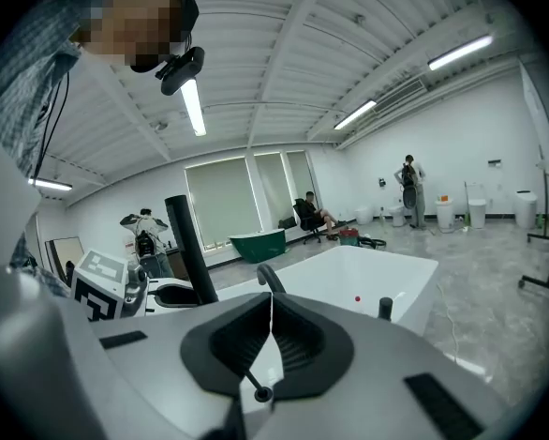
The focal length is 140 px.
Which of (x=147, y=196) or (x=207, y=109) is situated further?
(x=147, y=196)

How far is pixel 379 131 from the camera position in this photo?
293.4 cm

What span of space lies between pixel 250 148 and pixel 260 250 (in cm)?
266.9

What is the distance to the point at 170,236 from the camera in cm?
287.5

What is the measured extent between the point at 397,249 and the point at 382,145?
9.525 ft

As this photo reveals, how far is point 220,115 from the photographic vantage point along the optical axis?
2156 mm

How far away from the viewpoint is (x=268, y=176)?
3.757 m

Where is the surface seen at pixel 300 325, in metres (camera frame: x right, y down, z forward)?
(0.016, 0.064, 0.074)

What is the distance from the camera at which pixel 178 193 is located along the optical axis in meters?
2.978

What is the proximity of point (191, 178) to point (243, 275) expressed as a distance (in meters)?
2.619

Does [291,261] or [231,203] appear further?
[231,203]

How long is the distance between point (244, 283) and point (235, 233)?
2749 millimetres

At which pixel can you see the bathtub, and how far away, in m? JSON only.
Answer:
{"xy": [371, 274], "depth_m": 0.822}

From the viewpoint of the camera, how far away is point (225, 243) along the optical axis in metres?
3.420

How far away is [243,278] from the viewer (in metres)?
2.412

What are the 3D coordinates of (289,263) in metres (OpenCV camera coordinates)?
(0.279, 0.823, 2.615)

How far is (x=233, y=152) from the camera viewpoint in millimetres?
3401

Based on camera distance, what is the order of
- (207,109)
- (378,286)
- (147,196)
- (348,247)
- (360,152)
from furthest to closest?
(360,152) > (147,196) > (207,109) > (348,247) > (378,286)
